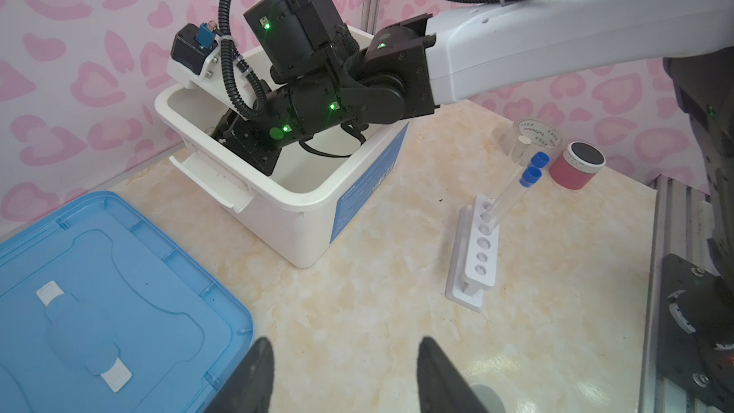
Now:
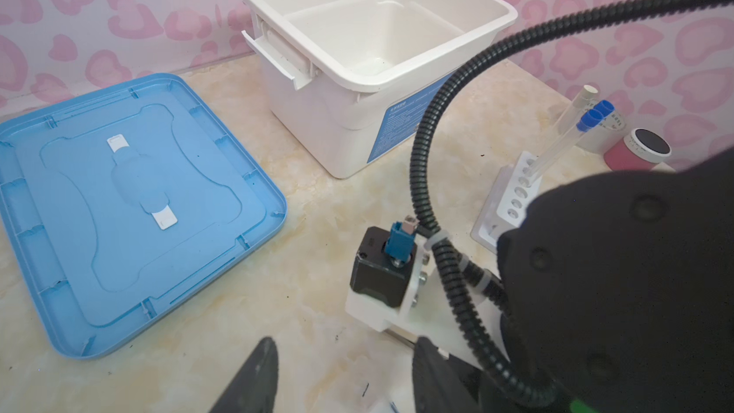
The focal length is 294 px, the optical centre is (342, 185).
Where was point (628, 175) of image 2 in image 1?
moved
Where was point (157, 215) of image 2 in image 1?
[106, 375]
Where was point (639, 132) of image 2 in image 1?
[575, 146]
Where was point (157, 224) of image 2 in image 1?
[108, 386]
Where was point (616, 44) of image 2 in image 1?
hidden
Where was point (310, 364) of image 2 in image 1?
out of view
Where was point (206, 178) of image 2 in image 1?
[158, 309]
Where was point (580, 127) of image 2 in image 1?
[522, 183]
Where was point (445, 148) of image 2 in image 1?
[404, 202]
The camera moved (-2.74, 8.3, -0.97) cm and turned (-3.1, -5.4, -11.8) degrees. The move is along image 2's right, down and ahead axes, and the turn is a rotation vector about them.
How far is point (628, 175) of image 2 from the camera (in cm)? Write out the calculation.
Same point in image 1: it moved, so can't triangulate
Estimated depth ~ 7.4 cm
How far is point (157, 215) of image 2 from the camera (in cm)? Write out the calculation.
Same point in image 1: (106, 375)
Lens distortion: small, but non-square pixels can throw off triangulation
Estimated depth ~ 34.4 cm
